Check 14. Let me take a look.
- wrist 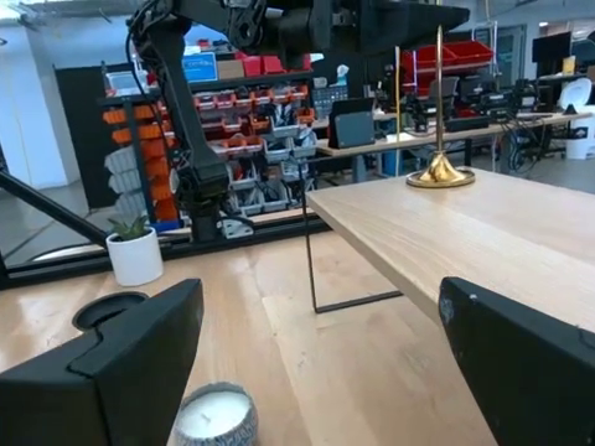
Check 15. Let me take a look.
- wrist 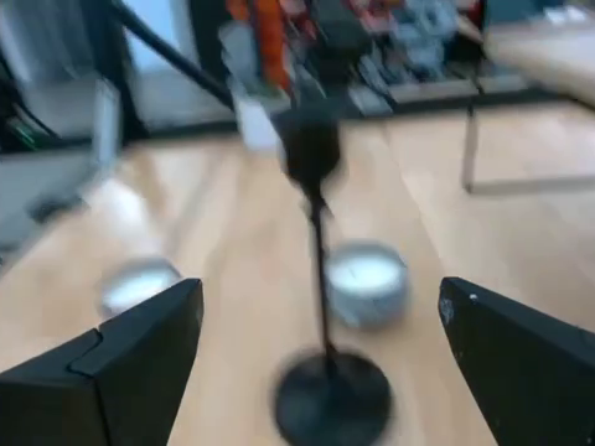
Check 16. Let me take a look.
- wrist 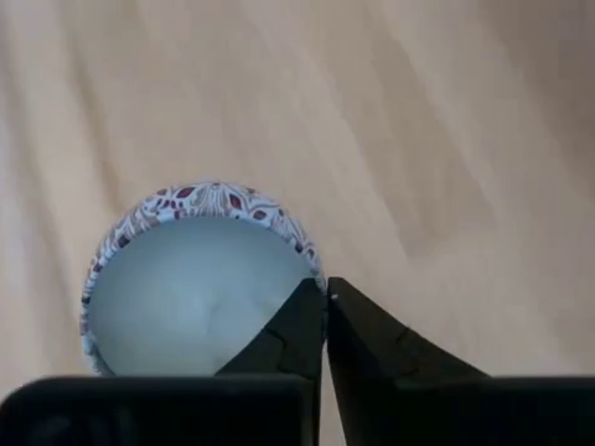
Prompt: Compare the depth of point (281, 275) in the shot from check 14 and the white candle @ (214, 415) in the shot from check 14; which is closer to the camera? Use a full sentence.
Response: Between point (281, 275) in the shot from check 14 and the white candle @ (214, 415) in the shot from check 14, the one that comes first in depth is the white candle @ (214, 415) in the shot from check 14.

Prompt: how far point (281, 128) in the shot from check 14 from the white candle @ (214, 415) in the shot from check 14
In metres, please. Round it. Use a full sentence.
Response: Taking depth into account, point (281, 128) in the shot from check 14 and the white candle @ (214, 415) in the shot from check 14 are 2.03 m apart.

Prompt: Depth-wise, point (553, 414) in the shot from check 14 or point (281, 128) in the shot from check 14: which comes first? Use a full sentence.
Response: Of point (281, 128) in the shot from check 14 and point (553, 414) in the shot from check 14, the one nearer the lens is point (553, 414) in the shot from check 14.

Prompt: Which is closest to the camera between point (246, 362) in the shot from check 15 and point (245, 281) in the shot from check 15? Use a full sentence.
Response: Of point (246, 362) in the shot from check 15 and point (245, 281) in the shot from check 15, the camera is closer to point (246, 362) in the shot from check 15.

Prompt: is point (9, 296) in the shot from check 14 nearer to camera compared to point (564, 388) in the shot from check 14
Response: no

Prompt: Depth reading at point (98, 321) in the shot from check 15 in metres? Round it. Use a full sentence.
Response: Point (98, 321) in the shot from check 15 lies at roughly 0.31 m from the camera.

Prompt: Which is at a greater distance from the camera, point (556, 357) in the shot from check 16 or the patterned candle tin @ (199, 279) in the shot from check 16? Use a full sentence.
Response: Between point (556, 357) in the shot from check 16 and the patterned candle tin @ (199, 279) in the shot from check 16, the greater distance from the camera belongs to point (556, 357) in the shot from check 16.

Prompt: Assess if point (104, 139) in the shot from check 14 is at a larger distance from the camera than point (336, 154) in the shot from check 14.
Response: yes

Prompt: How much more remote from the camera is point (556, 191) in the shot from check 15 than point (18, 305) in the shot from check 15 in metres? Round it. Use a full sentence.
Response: The extra depth of point (556, 191) in the shot from check 15 over point (18, 305) in the shot from check 15 is 0.08 m.

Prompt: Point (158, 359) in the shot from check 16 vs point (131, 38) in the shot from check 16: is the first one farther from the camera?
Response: no

